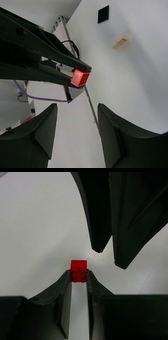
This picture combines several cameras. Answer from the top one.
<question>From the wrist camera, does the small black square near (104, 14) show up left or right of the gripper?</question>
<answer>Right</answer>
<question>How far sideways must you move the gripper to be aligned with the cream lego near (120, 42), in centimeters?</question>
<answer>Right by 12.5 centimeters</answer>
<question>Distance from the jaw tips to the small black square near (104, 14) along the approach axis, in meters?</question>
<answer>0.421 meters</answer>
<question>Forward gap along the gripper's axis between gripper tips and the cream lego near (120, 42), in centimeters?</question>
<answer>27.9 centimeters</answer>
